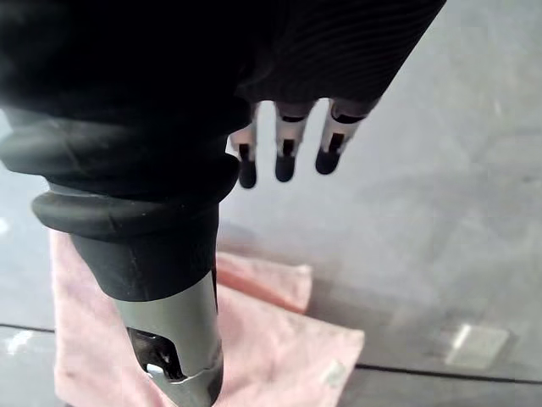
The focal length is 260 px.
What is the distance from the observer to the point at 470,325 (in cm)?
44.2

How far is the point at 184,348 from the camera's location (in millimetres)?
81

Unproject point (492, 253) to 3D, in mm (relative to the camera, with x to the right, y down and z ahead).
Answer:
(354, 63, 396)

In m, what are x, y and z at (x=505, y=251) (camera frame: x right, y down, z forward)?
(0.374, 0.059, 0.395)

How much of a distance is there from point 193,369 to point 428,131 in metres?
0.372

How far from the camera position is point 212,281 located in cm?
8.1

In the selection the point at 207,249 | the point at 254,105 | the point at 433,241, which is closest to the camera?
the point at 207,249

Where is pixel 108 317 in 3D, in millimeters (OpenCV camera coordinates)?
(-203, 136, 335)

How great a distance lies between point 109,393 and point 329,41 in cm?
48.4

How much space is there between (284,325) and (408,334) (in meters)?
0.250

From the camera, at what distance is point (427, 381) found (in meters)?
0.488

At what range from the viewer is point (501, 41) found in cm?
29.6

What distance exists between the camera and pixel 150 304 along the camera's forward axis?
0.070m

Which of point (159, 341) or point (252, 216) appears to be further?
point (252, 216)

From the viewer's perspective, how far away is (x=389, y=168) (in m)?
0.343

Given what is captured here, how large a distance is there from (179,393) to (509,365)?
67.8 centimetres

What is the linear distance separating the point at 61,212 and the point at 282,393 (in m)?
0.407

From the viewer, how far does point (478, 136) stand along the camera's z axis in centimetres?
33.4

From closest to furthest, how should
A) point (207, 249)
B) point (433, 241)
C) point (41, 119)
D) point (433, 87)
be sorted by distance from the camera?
1. point (41, 119)
2. point (207, 249)
3. point (433, 87)
4. point (433, 241)

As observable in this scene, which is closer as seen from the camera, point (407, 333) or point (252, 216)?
point (252, 216)

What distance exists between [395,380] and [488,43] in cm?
54.7

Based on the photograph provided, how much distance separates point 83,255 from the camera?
0.064m

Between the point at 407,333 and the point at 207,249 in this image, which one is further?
the point at 407,333
